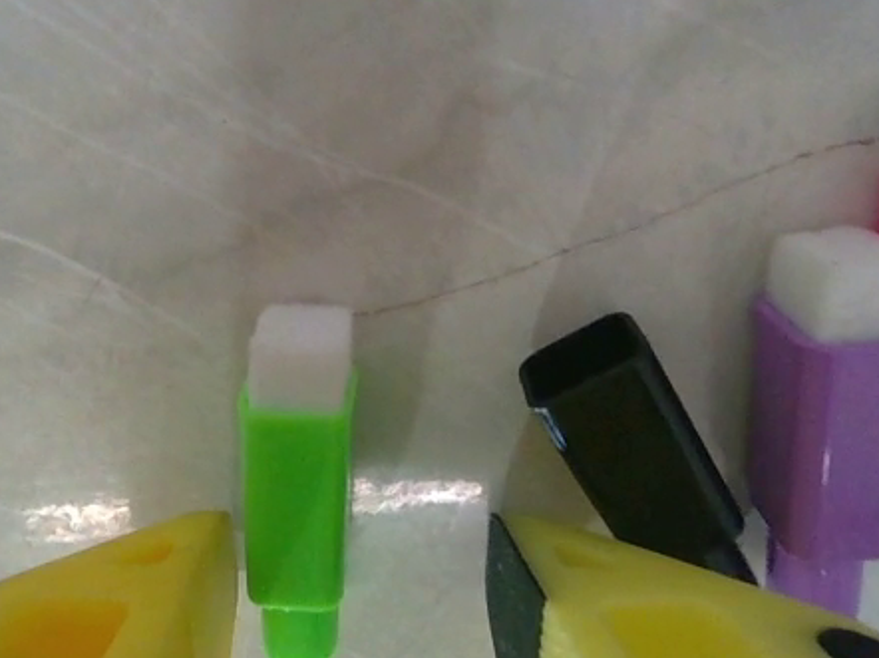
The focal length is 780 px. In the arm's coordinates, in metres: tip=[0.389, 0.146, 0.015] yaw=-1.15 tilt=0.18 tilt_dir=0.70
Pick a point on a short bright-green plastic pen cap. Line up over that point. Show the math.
Short bright-green plastic pen cap: at (297, 497)
Spot straight below the gripper: (363, 546)
Error right in the picture ≈ -0.006 m
Error up in the picture ≈ 0.015 m
Picture right, in the arm's axes = (cos(yaw), sin(yaw)) = (cos(-1.15), sin(-1.15)) = (0.408, -0.913)
Picture up, in the arm's axes = (-sin(yaw), cos(yaw)) = (0.913, 0.408)
Move = error right × picture right + error up × picture up = -0.006 × (0.408, -0.913) + 0.015 × (0.913, 0.408) = (0.011, 0.012) m
New position = tip + move = (0.389, 0.146) + (0.011, 0.012) = (0.400, 0.158) m
Length of the move = √(0.011² + 0.012²) = 0.016 m
Already lined up (within 0.02 m)? 0.016 < 0.02, so yes
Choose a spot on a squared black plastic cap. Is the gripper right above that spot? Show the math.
Squared black plastic cap: at (629, 438)
Spot straight below the gripper: (363, 546)
Error right in the picture ≈ 0.027 m
Error up in the picture ≈ 0.021 m
Picture right, in the arm's axes = (cos(yaw), sin(yaw)) = (cos(-1.15), sin(-1.15)) = (0.408, -0.913)
Picture up, in the arm's axes = (-sin(yaw), cos(yaw)) = (0.913, 0.408)
Move = error right × picture right + error up × picture up = 0.027 × (0.408, -0.913) + 0.021 × (0.913, 0.408) = (0.030, -0.016) m
New position = tip + move = (0.389, 0.146) + (0.030, -0.016) = (0.419, 0.130) m
Length of the move = √(0.030² + (-0.016)²) = 0.034 m
Lined up (within 0.02 m)? 0.034 ≥ 0.02, so no
